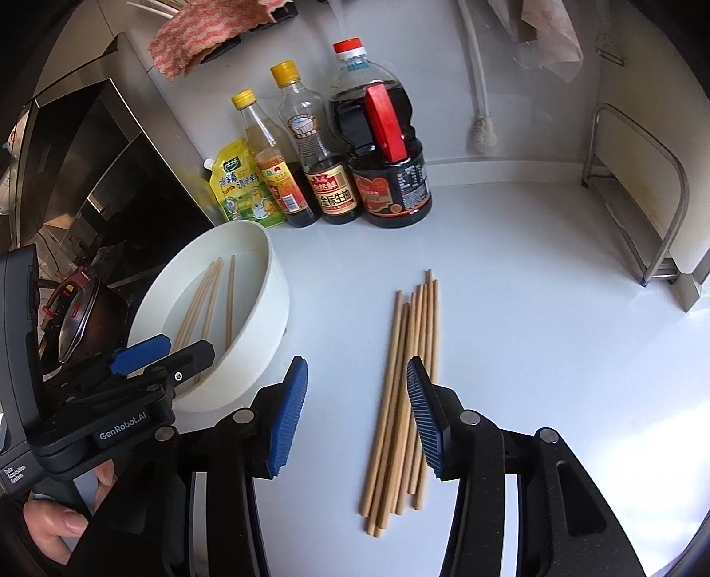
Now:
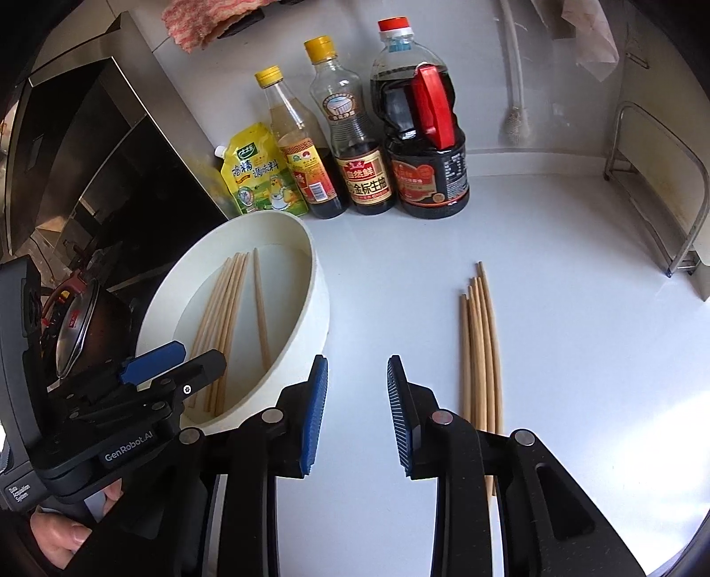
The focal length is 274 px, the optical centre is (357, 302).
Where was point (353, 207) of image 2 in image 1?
[323, 217]
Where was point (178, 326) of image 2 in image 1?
[167, 320]
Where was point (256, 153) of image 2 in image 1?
[239, 166]
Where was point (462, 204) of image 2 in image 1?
[423, 214]
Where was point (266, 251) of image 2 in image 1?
[242, 257]
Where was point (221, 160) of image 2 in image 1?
[209, 172]
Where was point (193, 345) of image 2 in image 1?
[176, 339]
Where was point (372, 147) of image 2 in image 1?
[336, 161]
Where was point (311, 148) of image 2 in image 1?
[281, 163]
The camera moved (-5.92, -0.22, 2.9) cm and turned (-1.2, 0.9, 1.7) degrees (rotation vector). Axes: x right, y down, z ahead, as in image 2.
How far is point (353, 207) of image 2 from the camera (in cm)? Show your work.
Same point in image 1: (323, 217)
Lens distortion: small
Without the rotation = (323, 217) rotated by (1.2, -0.9, -1.7) degrees = (316, 212)
Shift in x = 316 - 353 = -37 px
Pixels from centre = 316 - 357 = -41 px
Depth = (focal length * move right - pixels from centre * move ahead) / shift = (274 * (-5.92) - (-41) * 2.9) / (-37) = (-1622.08 - (-118.9)) / (-37) = -1503.18 / (-37) = 40.6 cm
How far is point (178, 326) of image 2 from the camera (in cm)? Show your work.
Same point in image 1: (167, 320)
Lens distortion: too large to triangulate
Depth by eye: about 36.0 cm
